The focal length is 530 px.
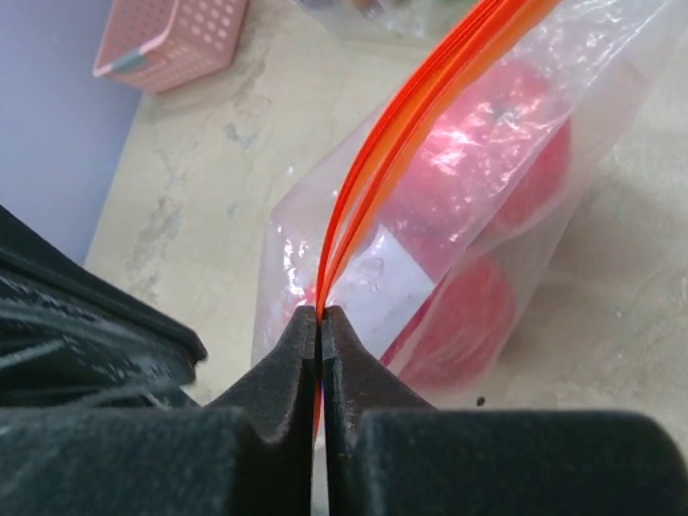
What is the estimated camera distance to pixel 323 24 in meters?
0.46

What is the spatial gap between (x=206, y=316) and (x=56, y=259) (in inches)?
14.24

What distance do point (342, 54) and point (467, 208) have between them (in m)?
0.32

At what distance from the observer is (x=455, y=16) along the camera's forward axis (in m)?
0.37

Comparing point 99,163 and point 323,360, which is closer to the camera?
point 323,360

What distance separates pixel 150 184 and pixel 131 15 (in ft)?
0.78

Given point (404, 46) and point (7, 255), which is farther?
point (404, 46)

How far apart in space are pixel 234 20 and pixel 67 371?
20.84 inches

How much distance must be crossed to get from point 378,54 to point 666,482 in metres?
0.43

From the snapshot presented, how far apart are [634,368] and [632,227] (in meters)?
0.07

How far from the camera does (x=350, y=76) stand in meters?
0.44

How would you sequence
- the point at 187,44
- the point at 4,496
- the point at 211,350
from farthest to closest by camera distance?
the point at 187,44
the point at 211,350
the point at 4,496

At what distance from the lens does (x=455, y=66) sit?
0.12m

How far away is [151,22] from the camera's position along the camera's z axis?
0.71 m

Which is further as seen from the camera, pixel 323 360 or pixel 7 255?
pixel 7 255

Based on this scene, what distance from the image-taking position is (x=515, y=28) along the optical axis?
11.2cm

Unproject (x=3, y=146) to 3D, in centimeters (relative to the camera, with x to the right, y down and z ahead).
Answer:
(-45.8, -15.0, 67.9)

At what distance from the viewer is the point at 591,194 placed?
0.28m

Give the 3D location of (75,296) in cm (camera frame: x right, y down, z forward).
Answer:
(-7.4, 1.1, 14.0)

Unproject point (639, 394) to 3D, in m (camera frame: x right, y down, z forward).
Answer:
(0.134, 0.062, 0.241)

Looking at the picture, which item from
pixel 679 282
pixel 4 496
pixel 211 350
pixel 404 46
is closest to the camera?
pixel 4 496

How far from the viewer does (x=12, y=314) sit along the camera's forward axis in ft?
0.43

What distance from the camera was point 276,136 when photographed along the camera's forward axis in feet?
1.60
